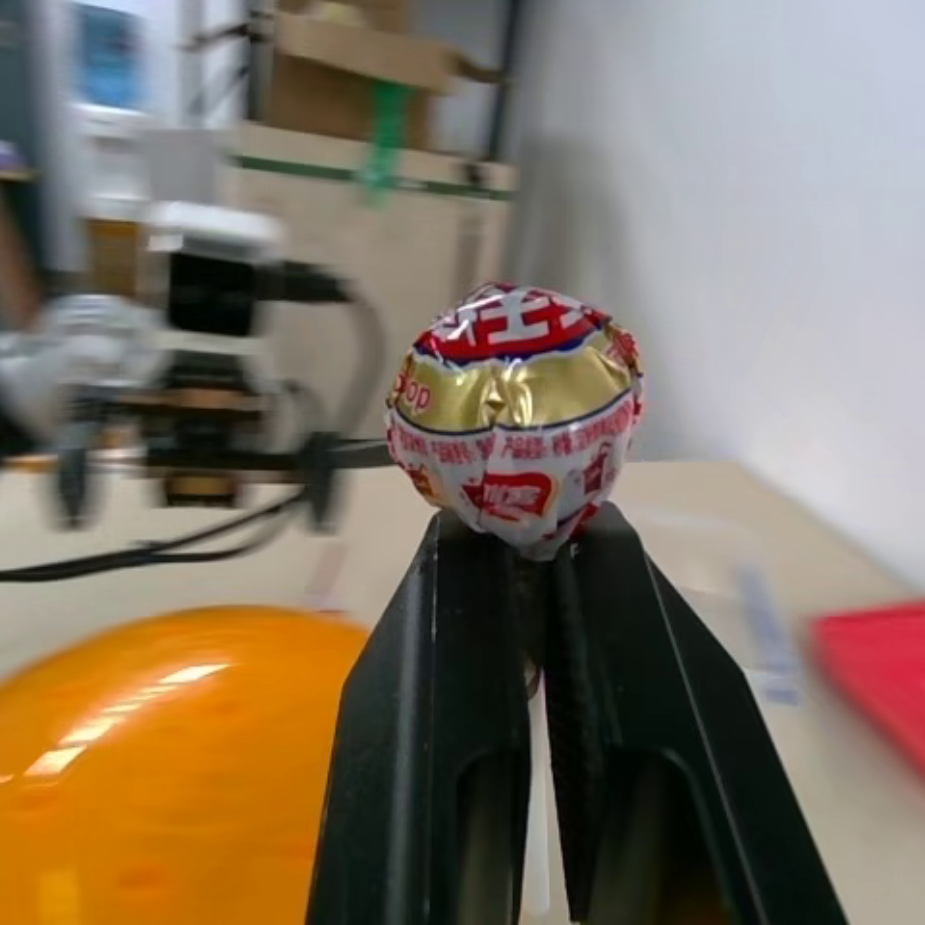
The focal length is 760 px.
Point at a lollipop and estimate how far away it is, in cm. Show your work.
Location: (517, 419)
Edge pixels: (460, 518), (570, 299)
Apparent size = sqrt((570 - 460)**2 + (518 - 299)**2) = 245 px
Real size ~ 2.4 cm
Distance = focal length * real size / apparent size = 760 * 2.4 / 245 = 7.4 cm
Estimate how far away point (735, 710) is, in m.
0.062
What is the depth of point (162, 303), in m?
0.303
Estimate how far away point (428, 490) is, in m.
0.077
